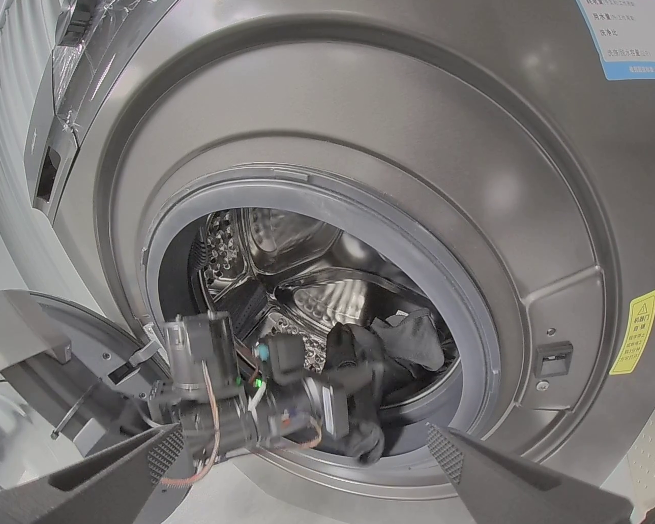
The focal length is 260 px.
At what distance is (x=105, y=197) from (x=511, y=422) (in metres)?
0.379

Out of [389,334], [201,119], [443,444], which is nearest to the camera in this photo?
[443,444]

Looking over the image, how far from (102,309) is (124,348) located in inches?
4.08

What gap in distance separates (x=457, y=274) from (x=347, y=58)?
107 mm

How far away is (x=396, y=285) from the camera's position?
1.493ft

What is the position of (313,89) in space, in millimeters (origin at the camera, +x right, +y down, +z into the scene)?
(-5, -78, 110)

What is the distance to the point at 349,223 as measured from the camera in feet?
0.425

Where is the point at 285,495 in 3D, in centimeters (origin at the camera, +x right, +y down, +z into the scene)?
(-7.6, 47.7, 41.2)

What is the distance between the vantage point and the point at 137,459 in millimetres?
52

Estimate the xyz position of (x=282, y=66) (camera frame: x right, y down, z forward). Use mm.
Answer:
(-18, -91, 107)

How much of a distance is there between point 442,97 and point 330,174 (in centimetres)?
5.9

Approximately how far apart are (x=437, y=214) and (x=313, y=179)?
0.198 ft

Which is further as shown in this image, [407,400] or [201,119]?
[407,400]

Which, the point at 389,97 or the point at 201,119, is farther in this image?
the point at 201,119

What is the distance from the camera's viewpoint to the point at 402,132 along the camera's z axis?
0.108 metres

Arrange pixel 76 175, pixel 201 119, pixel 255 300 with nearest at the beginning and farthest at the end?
pixel 201 119 → pixel 76 175 → pixel 255 300

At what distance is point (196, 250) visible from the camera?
0.819 feet

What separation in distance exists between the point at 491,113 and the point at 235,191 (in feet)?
0.418

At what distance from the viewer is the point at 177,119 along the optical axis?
138 mm

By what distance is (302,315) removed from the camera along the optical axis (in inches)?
23.03

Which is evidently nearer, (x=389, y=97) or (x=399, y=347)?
(x=389, y=97)

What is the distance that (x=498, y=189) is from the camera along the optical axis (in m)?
0.103

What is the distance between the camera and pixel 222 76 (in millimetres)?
116
